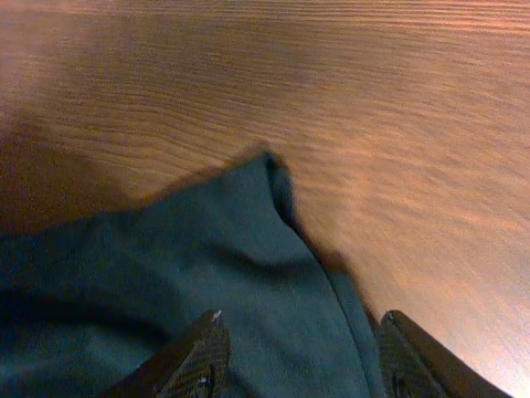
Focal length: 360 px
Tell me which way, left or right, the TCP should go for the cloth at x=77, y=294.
left
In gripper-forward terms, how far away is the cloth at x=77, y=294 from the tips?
4.8 in
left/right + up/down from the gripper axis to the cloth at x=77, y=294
6.1 in left; 3.6 in down
